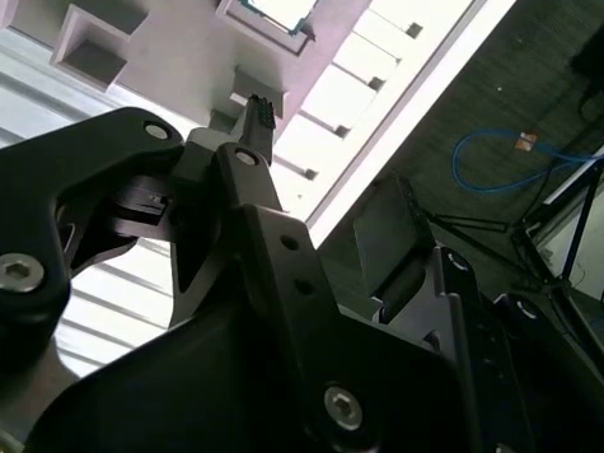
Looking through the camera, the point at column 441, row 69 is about 12.6 inches away.
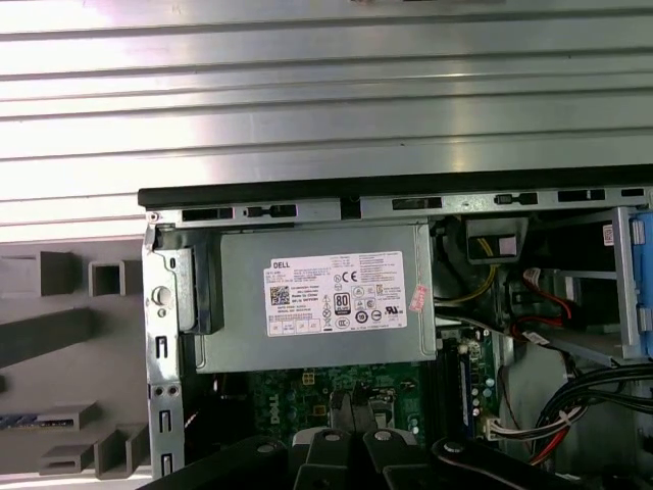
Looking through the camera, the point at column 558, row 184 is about 8.6 inches away.
